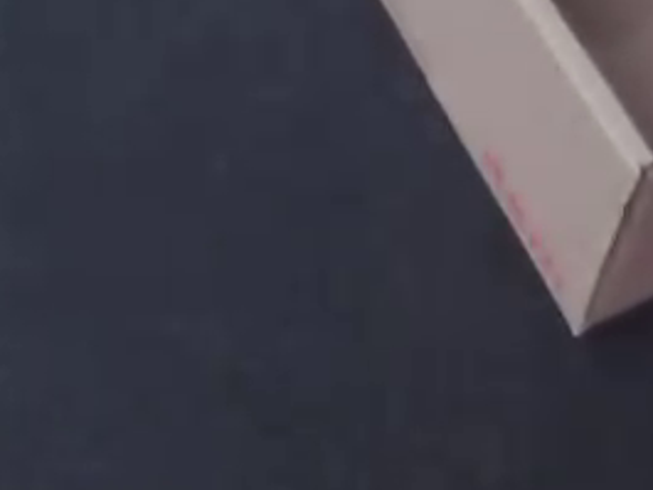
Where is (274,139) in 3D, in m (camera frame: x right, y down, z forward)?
(-0.014, -0.029, 0.371)

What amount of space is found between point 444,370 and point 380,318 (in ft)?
0.070

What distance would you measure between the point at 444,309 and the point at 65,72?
12.8 centimetres

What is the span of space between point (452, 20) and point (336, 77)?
5.4cm

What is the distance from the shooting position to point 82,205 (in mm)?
363

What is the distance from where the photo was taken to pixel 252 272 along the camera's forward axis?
35.5 cm

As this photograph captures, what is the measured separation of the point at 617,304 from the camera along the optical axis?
33.5 cm

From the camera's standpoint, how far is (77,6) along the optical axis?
390 mm

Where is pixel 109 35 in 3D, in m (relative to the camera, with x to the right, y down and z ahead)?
(-0.063, -0.060, 0.386)

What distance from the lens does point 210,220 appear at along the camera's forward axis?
361 mm

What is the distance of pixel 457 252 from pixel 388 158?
0.108ft

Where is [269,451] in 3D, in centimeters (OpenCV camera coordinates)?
(-1.4, 5.2, 33.5)

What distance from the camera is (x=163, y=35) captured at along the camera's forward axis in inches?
15.18

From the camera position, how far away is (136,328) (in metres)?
0.349

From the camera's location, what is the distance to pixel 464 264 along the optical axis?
354 millimetres

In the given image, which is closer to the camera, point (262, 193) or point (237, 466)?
point (237, 466)

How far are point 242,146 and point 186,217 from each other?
26 mm

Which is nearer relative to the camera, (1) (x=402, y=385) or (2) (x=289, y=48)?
(1) (x=402, y=385)

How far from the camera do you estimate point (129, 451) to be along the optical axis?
335 mm

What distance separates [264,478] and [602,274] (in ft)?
0.316

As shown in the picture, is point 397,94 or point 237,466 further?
point 397,94
